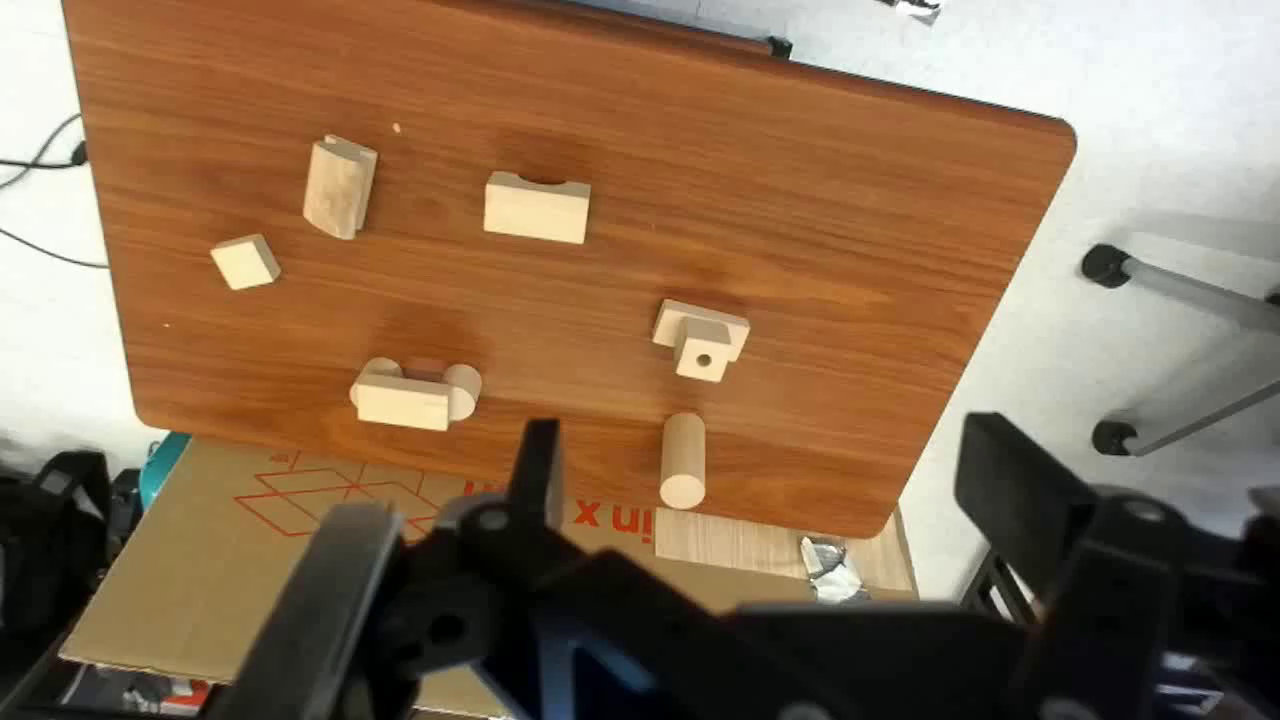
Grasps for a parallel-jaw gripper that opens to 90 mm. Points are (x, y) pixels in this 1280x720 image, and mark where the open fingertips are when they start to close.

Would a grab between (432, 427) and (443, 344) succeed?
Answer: Yes

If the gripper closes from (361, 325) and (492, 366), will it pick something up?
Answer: No

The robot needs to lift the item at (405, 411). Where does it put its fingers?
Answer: [[355, 365], [481, 407]]

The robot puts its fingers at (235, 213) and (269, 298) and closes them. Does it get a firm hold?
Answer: Yes

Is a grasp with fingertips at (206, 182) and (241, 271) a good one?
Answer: No

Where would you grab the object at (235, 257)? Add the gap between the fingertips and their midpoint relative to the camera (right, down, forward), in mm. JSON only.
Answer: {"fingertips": [[195, 266], [304, 244]], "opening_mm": 78, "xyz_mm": [-255, -70, 479]}

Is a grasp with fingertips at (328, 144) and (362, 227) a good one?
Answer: No

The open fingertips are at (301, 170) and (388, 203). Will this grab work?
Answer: Yes

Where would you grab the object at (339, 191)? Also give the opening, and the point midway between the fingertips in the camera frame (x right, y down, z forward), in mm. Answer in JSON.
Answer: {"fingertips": [[303, 167], [388, 198]], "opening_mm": 52, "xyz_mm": [-180, -110, 449]}

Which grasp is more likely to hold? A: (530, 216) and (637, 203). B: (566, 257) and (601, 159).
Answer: B

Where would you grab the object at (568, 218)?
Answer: [[537, 242], [543, 161]]

